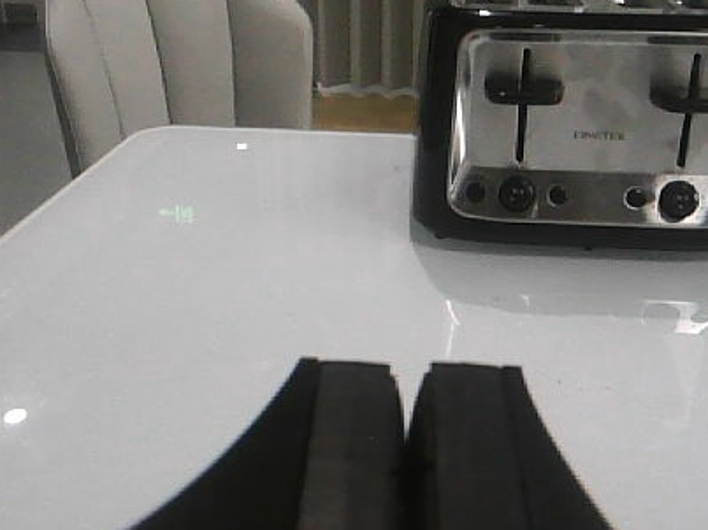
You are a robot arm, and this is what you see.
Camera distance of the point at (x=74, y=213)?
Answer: ~71.6 cm
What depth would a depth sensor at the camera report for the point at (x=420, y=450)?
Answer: ~9.9 cm
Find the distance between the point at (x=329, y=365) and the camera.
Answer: ~11.4 cm
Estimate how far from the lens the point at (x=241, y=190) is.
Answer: ~76.4 cm
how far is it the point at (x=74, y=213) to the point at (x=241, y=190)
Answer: ~13.7 cm
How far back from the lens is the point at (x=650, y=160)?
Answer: ~59.9 cm
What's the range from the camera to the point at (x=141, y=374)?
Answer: ~49.1 cm
